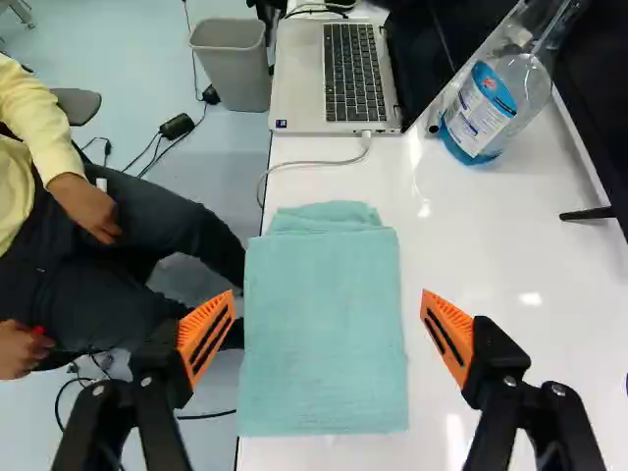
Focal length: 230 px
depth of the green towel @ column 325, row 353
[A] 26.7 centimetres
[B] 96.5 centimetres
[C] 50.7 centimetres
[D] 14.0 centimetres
A
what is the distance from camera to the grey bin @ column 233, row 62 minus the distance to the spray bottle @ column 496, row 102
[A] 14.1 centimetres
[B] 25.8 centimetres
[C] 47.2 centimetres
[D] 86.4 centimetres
D
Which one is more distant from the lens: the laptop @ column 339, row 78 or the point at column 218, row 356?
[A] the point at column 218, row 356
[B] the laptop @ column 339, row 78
A
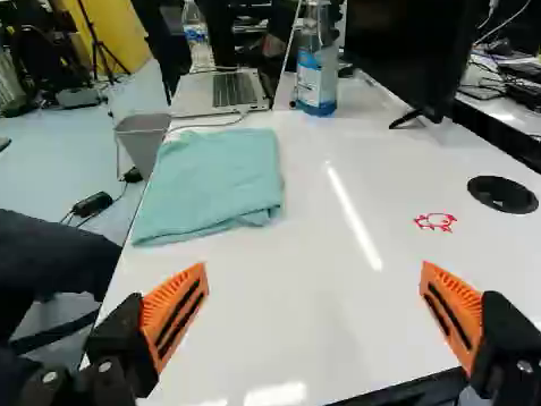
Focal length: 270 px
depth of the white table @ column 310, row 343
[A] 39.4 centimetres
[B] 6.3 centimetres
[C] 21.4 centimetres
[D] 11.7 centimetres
C
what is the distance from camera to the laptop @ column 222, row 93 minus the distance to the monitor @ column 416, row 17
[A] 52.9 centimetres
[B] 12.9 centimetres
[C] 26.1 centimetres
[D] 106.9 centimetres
C
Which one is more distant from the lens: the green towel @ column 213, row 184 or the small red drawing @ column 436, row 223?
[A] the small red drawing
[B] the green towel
B
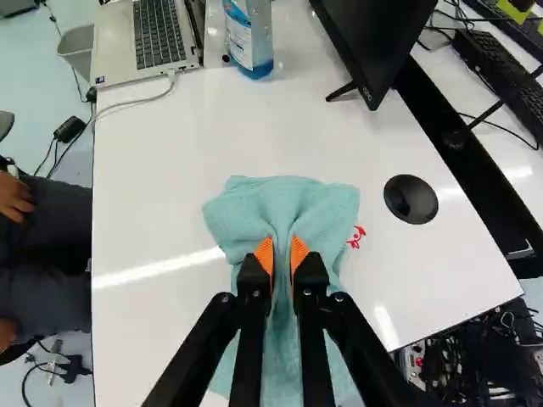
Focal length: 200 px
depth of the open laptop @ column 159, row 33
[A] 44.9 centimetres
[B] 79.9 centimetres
A
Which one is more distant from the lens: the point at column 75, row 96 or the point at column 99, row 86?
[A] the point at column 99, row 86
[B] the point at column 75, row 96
B
